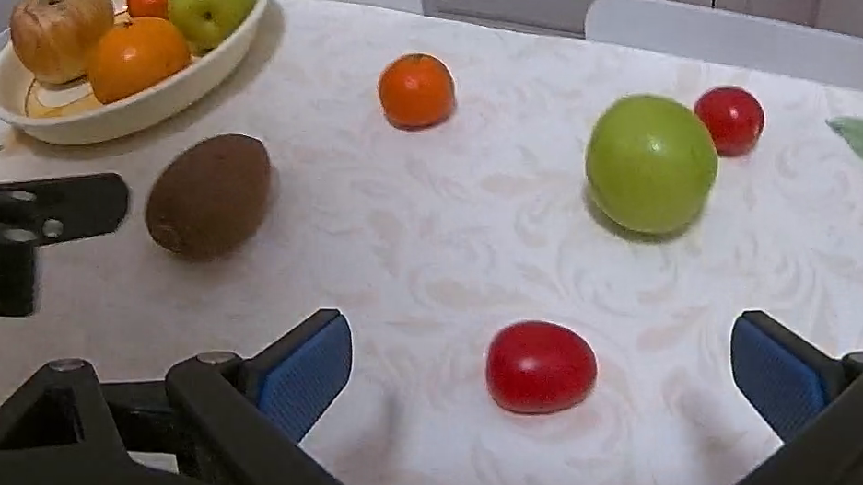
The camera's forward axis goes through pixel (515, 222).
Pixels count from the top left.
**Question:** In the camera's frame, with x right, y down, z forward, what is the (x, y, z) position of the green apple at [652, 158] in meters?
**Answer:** 0.043, 0.000, 0.250

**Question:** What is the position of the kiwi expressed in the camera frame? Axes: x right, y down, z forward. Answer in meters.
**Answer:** -0.133, 0.018, 0.256

